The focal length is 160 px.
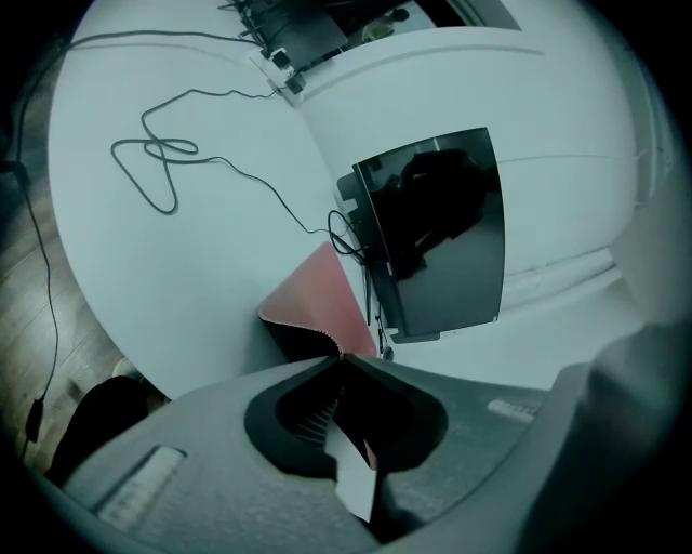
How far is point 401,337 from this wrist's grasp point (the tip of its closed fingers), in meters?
0.779

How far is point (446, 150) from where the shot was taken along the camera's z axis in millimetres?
304

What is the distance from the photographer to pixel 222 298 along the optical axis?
0.488 feet

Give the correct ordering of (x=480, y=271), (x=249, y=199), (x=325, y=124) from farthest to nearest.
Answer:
1. (x=325, y=124)
2. (x=480, y=271)
3. (x=249, y=199)

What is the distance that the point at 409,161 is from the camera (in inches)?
13.49

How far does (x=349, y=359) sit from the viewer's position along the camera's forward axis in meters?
0.097

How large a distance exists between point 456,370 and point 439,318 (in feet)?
1.737

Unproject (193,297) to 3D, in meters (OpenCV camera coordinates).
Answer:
(-0.142, 0.021, 0.121)

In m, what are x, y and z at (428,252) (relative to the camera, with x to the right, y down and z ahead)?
(0.245, -0.064, 0.440)

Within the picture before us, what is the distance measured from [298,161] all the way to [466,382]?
1.543 ft

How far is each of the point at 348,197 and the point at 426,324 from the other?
0.534m

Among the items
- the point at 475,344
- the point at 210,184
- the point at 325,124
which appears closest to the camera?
the point at 210,184

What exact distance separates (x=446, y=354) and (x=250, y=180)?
1189 mm

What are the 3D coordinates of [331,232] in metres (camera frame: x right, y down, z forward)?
(-0.033, -0.113, 0.423)

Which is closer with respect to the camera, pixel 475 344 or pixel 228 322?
pixel 228 322

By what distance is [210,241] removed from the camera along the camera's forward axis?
146 mm

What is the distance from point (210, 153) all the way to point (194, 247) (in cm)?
13.3

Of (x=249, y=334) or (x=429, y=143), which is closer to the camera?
(x=249, y=334)

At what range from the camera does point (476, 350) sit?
779 mm

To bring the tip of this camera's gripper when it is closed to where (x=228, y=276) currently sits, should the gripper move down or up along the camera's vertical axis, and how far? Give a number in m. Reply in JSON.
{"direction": "up", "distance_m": 0.051}

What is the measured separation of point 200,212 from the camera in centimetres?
13.7

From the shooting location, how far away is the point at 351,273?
50.1 cm

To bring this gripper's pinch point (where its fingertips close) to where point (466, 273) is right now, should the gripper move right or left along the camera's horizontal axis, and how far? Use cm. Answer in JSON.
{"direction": "right", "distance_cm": 36.8}

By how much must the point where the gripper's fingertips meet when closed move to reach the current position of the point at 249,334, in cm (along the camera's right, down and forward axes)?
(-11.8, 1.6, 5.8)

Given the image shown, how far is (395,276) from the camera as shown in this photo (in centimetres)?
50.4

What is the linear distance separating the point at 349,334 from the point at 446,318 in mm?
379

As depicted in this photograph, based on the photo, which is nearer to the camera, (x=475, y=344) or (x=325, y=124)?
(x=325, y=124)
